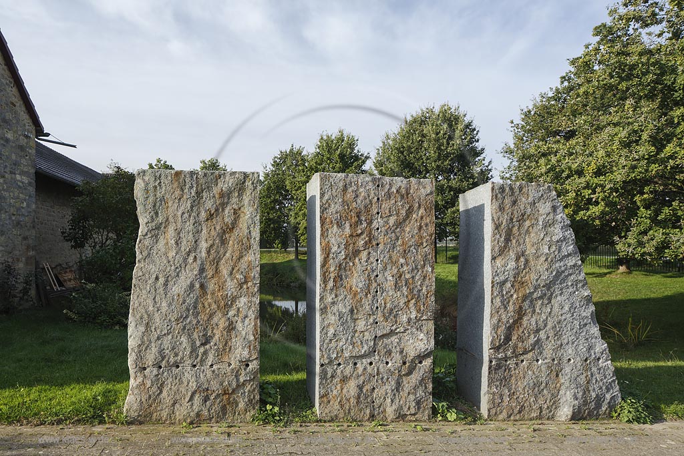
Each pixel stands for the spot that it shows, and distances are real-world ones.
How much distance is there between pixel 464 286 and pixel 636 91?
644cm

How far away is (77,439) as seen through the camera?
3.92 metres

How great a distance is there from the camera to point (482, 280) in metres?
4.68

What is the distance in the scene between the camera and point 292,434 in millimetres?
4133

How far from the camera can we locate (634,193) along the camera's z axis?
8562 mm

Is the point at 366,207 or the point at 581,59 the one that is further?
the point at 581,59

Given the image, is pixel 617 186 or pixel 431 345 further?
pixel 617 186

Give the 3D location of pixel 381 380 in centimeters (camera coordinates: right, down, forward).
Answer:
(36, 140, 445)

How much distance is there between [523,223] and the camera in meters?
4.59

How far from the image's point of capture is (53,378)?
5.50 metres

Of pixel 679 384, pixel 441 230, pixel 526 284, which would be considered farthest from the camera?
pixel 441 230

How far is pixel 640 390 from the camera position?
528 cm

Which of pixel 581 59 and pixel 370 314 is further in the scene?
pixel 581 59

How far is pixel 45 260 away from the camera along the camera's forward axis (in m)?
13.3

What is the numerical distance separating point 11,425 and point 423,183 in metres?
4.19

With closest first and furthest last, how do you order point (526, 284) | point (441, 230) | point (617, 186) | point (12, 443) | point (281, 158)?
point (12, 443)
point (526, 284)
point (617, 186)
point (441, 230)
point (281, 158)

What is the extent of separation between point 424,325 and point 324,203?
4.78 feet

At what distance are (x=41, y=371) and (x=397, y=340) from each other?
14.5 ft

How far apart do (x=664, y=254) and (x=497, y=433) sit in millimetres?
5688

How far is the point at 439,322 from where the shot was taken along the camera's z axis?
10734 millimetres

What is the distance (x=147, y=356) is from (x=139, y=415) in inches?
20.6

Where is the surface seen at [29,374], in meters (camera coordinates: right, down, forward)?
(-3.64, 1.71, 5.63)

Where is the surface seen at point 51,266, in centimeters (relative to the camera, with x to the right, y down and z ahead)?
(-816, 107, 1359)
